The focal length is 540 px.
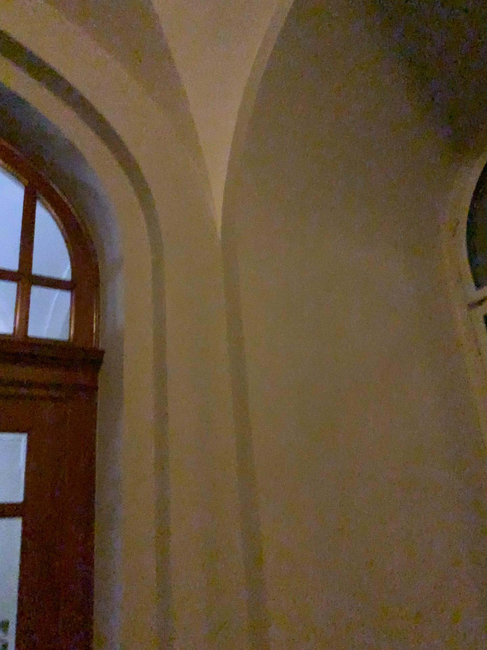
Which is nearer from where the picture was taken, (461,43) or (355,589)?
(355,589)

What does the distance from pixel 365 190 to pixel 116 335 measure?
1661mm

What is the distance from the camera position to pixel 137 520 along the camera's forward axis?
7.48 feet

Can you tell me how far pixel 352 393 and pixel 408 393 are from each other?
37cm

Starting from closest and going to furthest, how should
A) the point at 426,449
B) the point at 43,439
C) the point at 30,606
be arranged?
the point at 30,606
the point at 43,439
the point at 426,449

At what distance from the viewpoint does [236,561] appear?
89.1 inches

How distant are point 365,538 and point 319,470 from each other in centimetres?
37

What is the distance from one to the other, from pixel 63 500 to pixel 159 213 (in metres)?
1.48

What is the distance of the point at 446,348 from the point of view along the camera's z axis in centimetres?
315

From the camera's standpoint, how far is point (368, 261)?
312 cm

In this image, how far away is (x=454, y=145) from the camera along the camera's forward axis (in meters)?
3.28

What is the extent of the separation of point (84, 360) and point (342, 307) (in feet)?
4.55

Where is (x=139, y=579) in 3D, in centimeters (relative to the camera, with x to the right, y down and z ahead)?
(-41, 104, 216)

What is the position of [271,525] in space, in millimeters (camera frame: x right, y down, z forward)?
(124, 885, 2305)

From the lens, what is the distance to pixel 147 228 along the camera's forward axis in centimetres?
281

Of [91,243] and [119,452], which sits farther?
[91,243]

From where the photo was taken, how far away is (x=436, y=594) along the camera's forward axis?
2504 millimetres

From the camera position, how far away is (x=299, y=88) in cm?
286

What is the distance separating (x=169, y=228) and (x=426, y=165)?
1639mm

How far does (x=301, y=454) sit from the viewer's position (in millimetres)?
2490

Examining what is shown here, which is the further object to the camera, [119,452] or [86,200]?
[86,200]

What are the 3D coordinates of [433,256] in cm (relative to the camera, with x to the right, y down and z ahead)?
(118, -38, 334)

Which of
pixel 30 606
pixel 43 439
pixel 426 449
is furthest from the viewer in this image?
pixel 426 449
